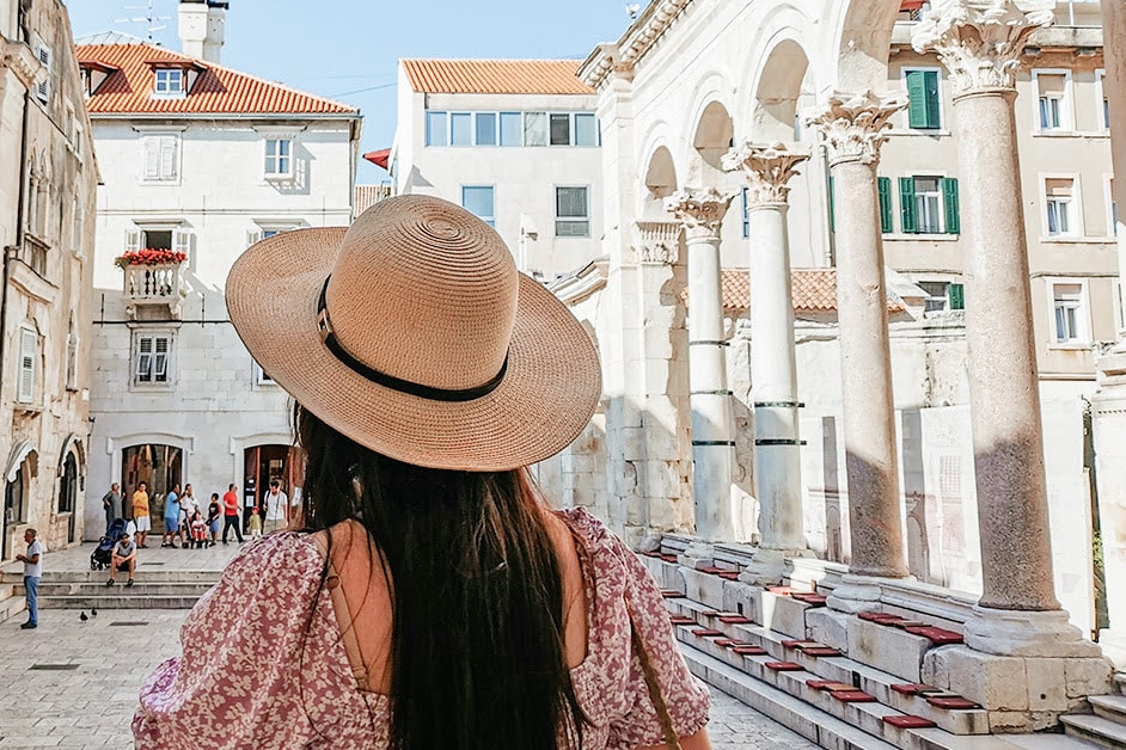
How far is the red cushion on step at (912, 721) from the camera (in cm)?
809.0
